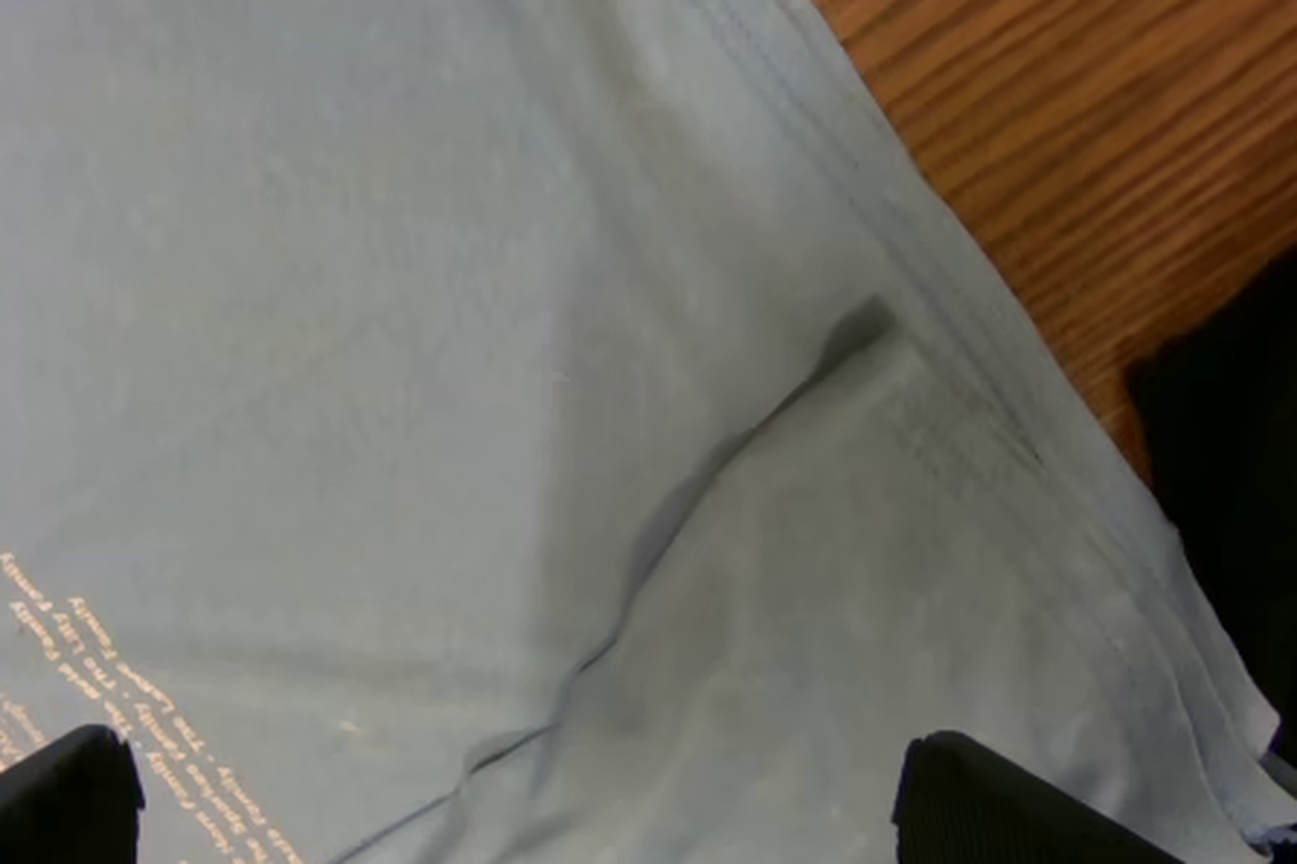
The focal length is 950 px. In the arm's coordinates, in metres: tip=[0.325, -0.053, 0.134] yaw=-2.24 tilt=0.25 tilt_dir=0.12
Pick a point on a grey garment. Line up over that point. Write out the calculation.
Grey garment: pixel (263, 260)
Going straight down, the gripper lands at: (624, 436)
Offset right in the image: about -0.092 m
Offset up in the image: about 0.041 m
Image right, in the arm's axes = (cos(yaw), sin(yaw)) = (cos(-2.24), sin(-2.24)) = (-0.620, -0.784)
Image up, in the arm's axes = (-sin(yaw), cos(yaw)) = (0.784, -0.620)
Move = offset right * image right + offset up * image up = -0.092 * (-0.620, -0.784) + 0.041 * (0.784, -0.620) = (0.089, 0.047) m
Target = tip + move = (0.325, -0.053) + (0.089, 0.047) = (0.414, -0.006) m
Distance to move = sqrt(0.089^2 + 0.047^2) = 0.101 m
Already lined up (within 0.02 m)? 0.101 >= 0.02, so no
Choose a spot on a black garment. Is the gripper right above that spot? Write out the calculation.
Black garment: pixel (1295, 408)
Going straight down, the gripper lands at: (624, 436)
Offset right in the image: about 0.130 m
Offset up in the image: about 0.018 m
Image right, in the arm's axes = (cos(yaw), sin(yaw)) = (cos(-2.24), sin(-2.24)) = (-0.620, -0.784)
Image up, in the arm's axes = (-sin(yaw), cos(yaw)) = (0.784, -0.620)
Move = offset right * image right + offset up * image up = 0.130 * (-0.620, -0.784) + 0.018 * (0.784, -0.620) = (-0.066, -0.113) m
Target = tip + move = (0.325, -0.053) + (-0.066, -0.113) = (0.259, -0.166) m
Distance to move = sqrt((-0.066)^2 + (-0.113)^2) = 0.131 m
Lined up (within 0.02 m)? 0.131 >= 0.02, so no
